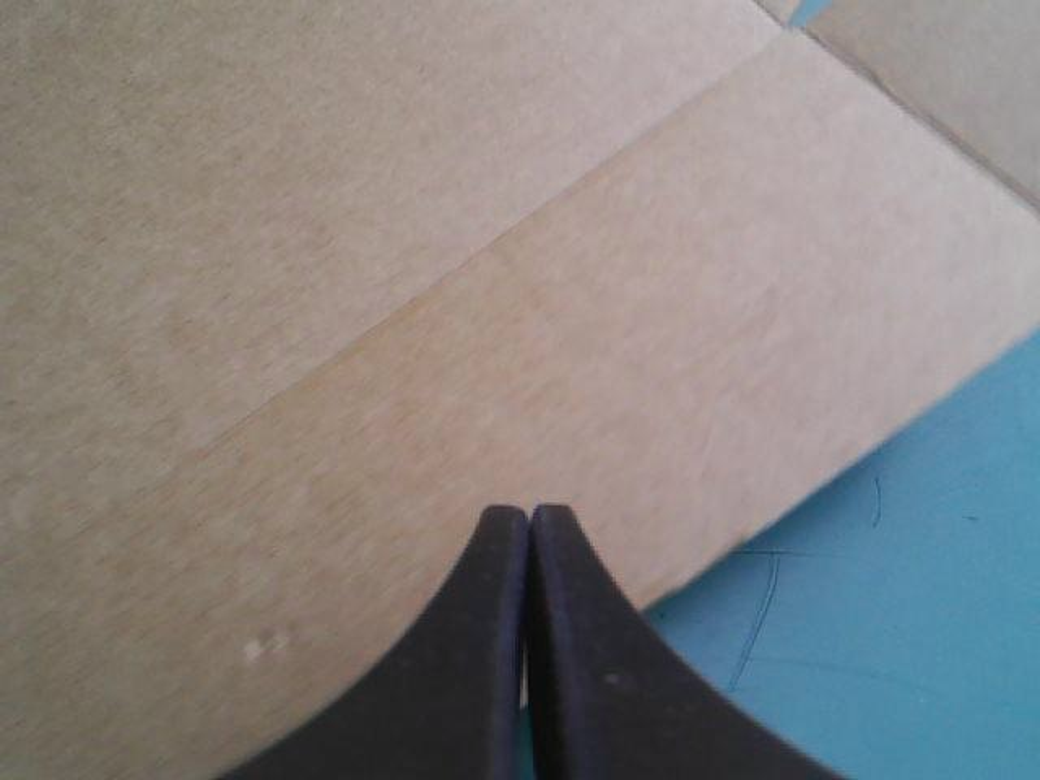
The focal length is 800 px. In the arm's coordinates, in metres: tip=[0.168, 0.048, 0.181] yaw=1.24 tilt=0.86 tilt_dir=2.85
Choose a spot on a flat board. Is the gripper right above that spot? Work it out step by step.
Flat board: pixel (407, 246)
Going straight down, the gripper lands at: (533, 658)
Error right in the image ≈ -0.044 m
Error up in the image ≈ 0.127 m
Image right, in the arm's axes = (cos(yaw), sin(yaw)) = (cos(1.24), sin(1.24)) = (0.325, 0.946)
Image up, in the arm's axes = (-sin(yaw), cos(yaw)) = (-0.946, 0.325)
Move = error right × image right + error up × image up = -0.044 × (0.325, 0.946) + 0.127 × (-0.946, 0.325) = (-0.134, 0.000) m
Target = tip + move = (0.168, 0.048) + (-0.134, 0.000) = (0.034, 0.048) m
Length of the move = √((-0.134)² + 0.000²) = 0.134 m
Lined up (within 0.02 m)? 0.134 ≥ 0.02, so no
